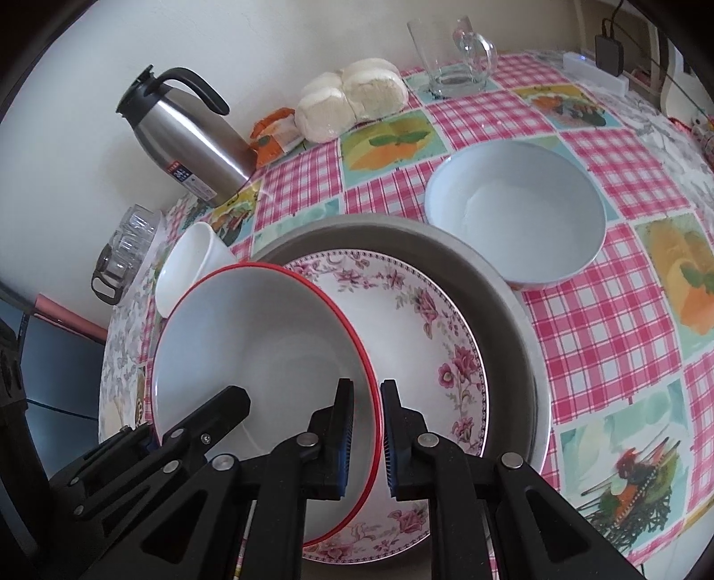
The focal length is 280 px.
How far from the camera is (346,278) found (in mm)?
168

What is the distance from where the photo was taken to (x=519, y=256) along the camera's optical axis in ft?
0.483

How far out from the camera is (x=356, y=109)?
0.898ft

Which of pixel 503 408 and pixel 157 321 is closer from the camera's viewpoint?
pixel 503 408

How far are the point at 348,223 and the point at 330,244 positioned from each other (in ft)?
0.057

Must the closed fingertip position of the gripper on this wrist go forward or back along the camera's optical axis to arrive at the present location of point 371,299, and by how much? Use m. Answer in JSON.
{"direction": "forward", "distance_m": 0.035}

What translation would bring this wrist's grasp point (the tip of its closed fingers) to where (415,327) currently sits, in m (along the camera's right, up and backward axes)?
(0.028, 0.030, -0.018)

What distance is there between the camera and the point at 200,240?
281 mm

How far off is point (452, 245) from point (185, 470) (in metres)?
0.150

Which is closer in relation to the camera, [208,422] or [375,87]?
[208,422]

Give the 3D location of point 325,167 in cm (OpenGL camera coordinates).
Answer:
(-4.4, 17.7, -29.4)

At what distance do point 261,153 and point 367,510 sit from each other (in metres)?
0.425

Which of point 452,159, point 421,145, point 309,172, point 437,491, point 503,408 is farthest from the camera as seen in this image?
point 309,172

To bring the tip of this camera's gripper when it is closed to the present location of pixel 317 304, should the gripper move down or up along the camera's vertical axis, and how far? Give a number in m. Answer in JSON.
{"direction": "up", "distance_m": 0.041}

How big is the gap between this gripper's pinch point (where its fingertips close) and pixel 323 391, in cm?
2.4

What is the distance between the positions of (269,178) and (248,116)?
0.800 ft

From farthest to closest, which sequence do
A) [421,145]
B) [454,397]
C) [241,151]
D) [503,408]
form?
[241,151] > [421,145] > [454,397] > [503,408]

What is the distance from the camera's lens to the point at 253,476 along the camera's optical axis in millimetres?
64

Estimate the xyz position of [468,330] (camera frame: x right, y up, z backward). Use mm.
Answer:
(47, -7, -115)

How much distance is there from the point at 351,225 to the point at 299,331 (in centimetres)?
7.3

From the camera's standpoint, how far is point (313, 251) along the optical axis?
17.2cm

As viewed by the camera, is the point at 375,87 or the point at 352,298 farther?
the point at 375,87

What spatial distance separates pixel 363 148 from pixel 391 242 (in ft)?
0.656

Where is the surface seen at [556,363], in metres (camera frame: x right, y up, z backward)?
(0.122, -0.031, -0.139)

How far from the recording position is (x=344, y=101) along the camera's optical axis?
10.31 inches

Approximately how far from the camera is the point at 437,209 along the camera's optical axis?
155 mm

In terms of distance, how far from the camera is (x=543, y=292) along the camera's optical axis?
6.17 inches
